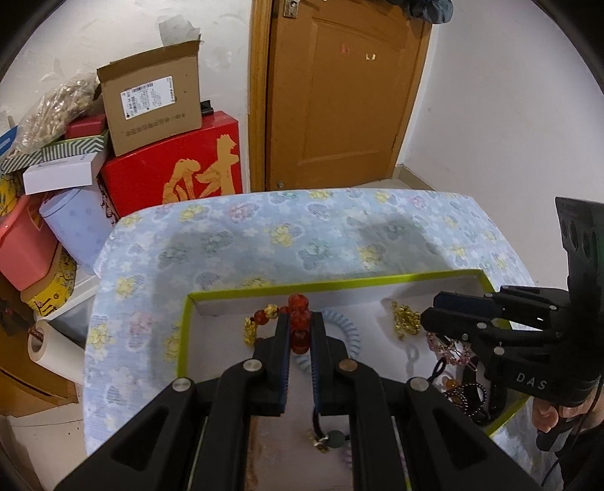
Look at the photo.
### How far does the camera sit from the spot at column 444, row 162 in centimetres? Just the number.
102.2

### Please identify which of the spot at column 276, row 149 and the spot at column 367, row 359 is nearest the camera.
spot at column 367, row 359

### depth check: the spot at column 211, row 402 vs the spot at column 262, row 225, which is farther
spot at column 262, row 225

